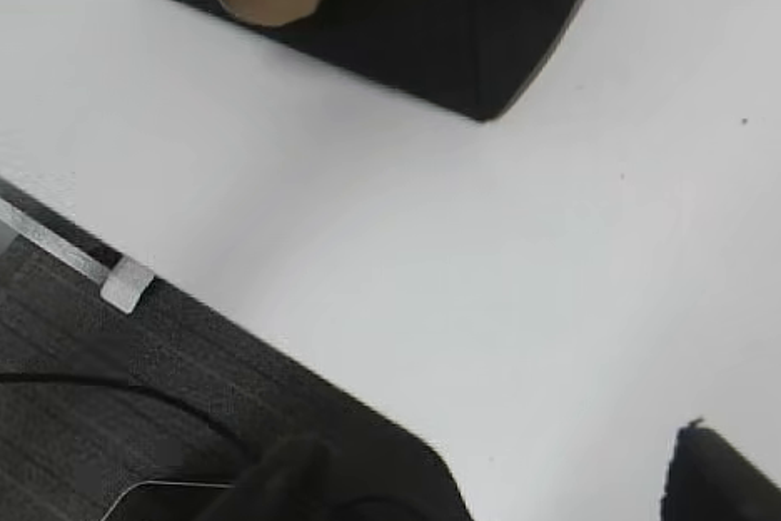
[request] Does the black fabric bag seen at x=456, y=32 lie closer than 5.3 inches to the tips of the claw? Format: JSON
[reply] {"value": false}
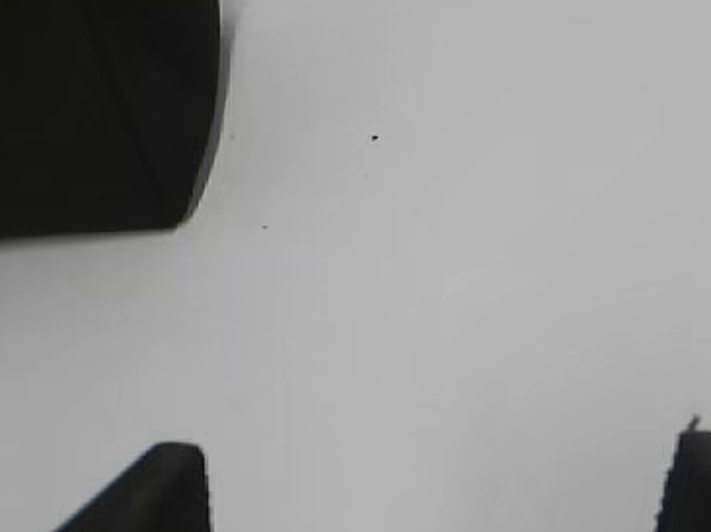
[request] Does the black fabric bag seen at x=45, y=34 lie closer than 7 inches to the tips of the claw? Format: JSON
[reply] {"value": false}
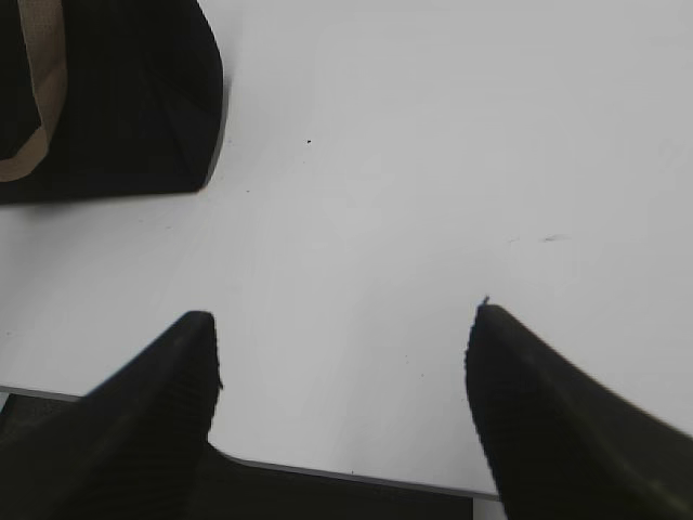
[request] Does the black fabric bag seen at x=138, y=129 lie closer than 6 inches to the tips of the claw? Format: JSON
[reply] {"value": false}
